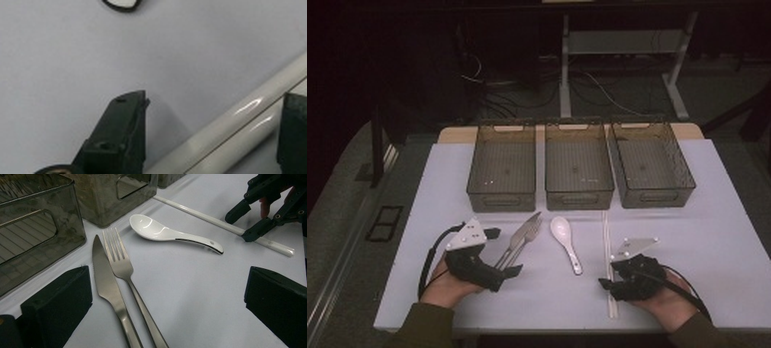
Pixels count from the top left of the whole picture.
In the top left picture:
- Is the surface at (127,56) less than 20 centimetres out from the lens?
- yes
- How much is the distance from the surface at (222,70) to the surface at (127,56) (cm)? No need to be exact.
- approximately 3 centimetres
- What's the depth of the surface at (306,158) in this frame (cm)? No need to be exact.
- approximately 7 centimetres
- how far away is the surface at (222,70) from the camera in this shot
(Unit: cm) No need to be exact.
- approximately 12 centimetres
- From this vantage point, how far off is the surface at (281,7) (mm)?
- approximately 122 millimetres
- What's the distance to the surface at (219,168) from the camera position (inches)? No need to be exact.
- approximately 4 inches
